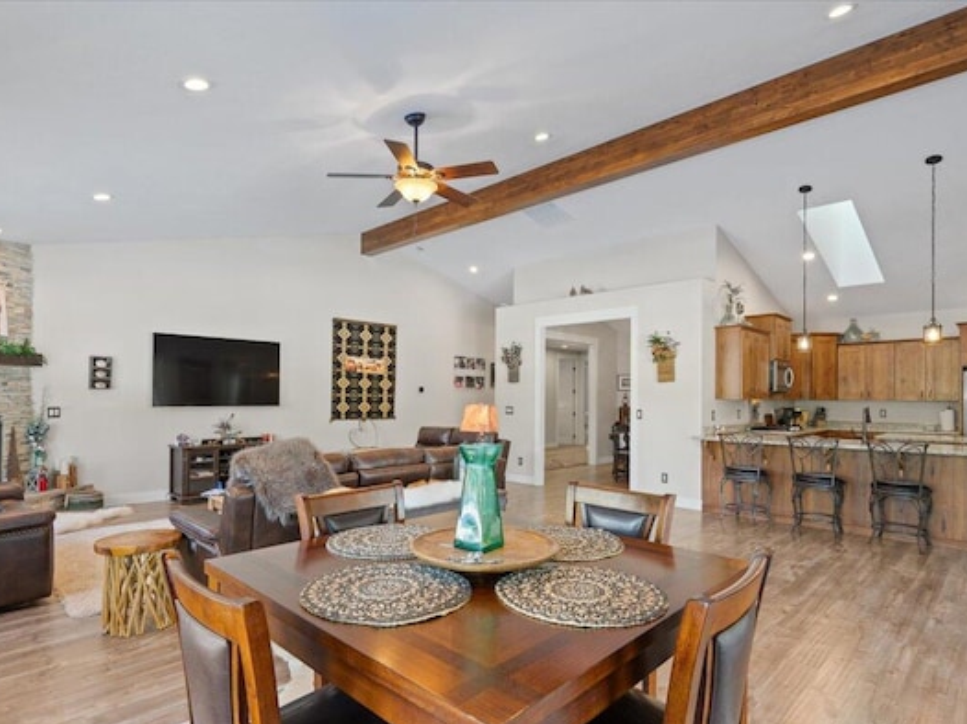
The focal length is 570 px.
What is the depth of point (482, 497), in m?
1.619
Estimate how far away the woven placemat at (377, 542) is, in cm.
187.5
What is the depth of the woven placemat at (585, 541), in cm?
185.8
